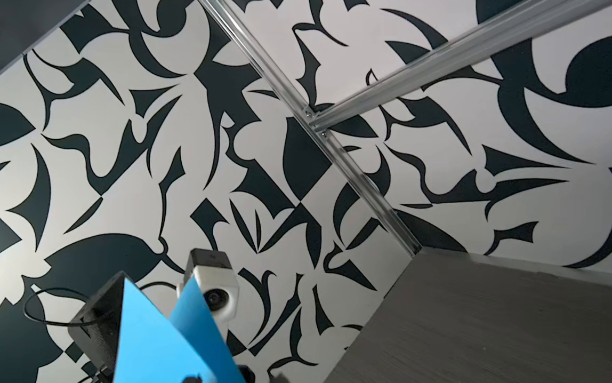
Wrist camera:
Please tell me the depth of the surface at (611, 217) as seen from the camera. Measure in inches. Answer in a sentence.
It's about 22.9 inches away.

Please tell me the depth of the surface at (306, 294) as seen from the camera. Measure in inches. Answer in a sentence.
It's about 34.9 inches away.

Please tell me the depth of the surface at (562, 363) as seen from the camera. Measure in inches. Answer in a sentence.
It's about 22.3 inches away.

